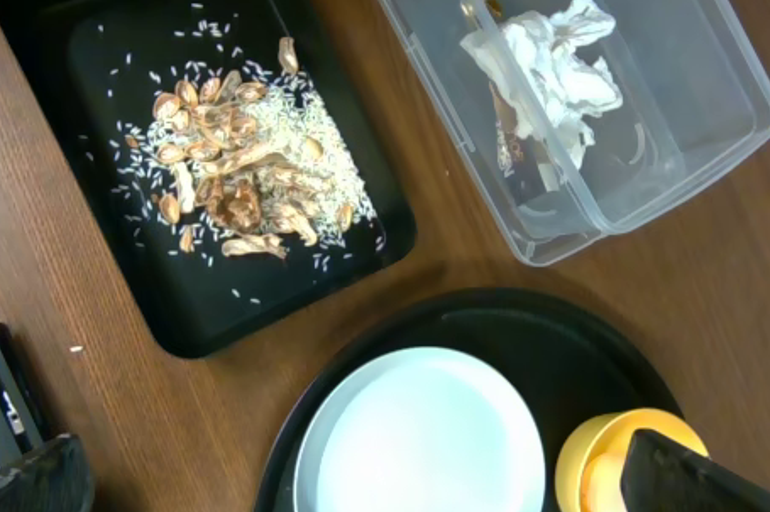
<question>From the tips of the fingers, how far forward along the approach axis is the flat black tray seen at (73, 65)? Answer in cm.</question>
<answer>About 31.9 cm, forward only.</answer>
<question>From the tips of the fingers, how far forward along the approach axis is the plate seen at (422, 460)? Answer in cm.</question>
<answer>About 22.7 cm, forward only.</answer>
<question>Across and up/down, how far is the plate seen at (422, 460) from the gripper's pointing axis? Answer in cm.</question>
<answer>Go 4.4 cm right and 23.0 cm down.</answer>
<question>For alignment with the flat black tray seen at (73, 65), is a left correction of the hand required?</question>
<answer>yes</answer>
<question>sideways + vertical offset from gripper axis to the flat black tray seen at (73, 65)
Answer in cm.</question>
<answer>Move 19.5 cm left and 3.4 cm up.</answer>
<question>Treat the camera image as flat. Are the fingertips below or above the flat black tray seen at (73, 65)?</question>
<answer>In the camera image, the fingertips are below the flat black tray seen at (73, 65).</answer>
